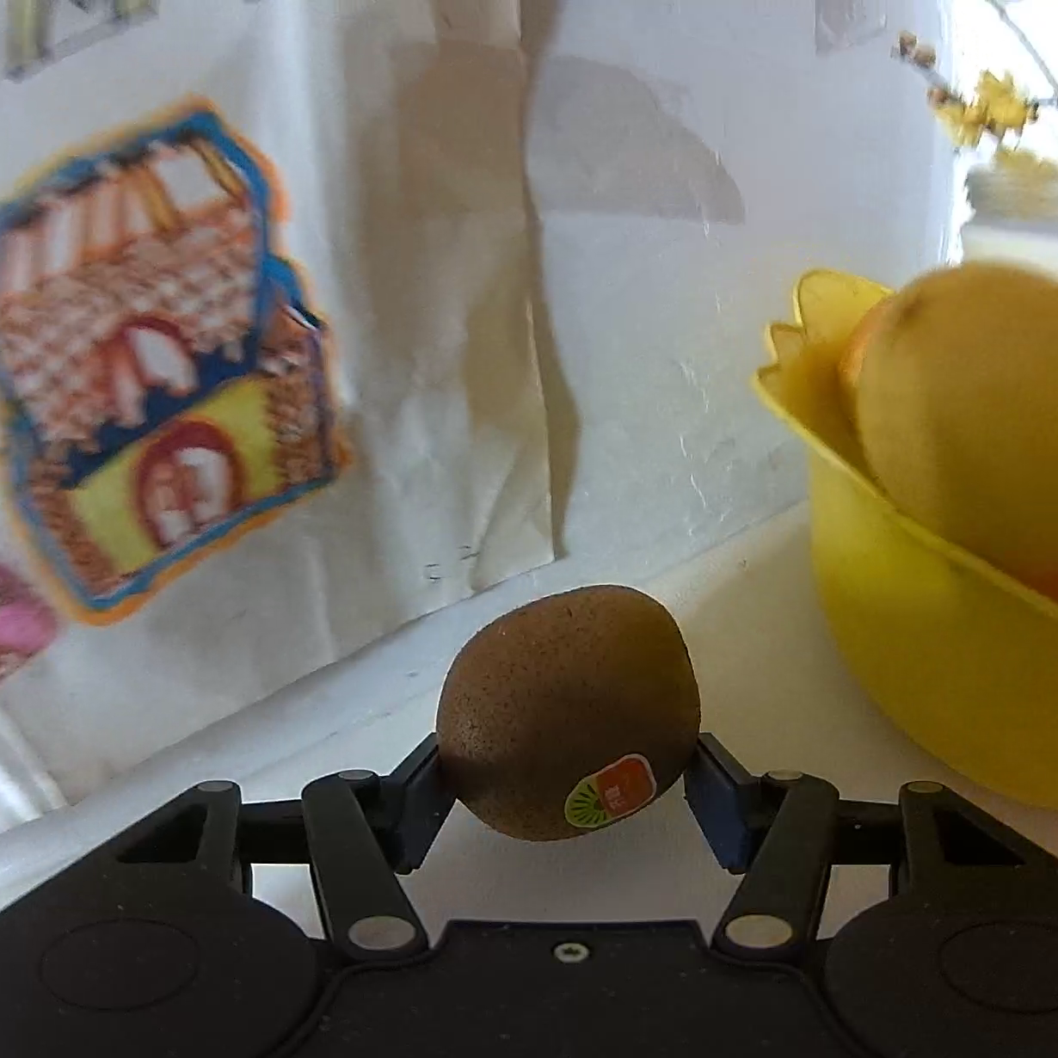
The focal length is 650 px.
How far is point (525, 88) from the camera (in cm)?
12.2
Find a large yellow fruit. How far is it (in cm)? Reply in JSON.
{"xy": [1004, 414], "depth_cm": 7.6}
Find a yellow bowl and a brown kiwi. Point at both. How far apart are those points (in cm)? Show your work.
Yellow bowl: at (995, 672), depth: about 11.1 cm
Brown kiwi: at (565, 689), depth: about 11.5 cm
Gap across the image: about 8.8 cm
Depth gap = 11.5 - 11.1 = 0.4 cm
Straight-line distance = sqrt(gap across the image^2 + depth gap^2) = sqrt(8.8^2 + 0.4^2) = 8.8 cm
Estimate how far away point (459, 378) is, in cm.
15.6
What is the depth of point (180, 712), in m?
0.153
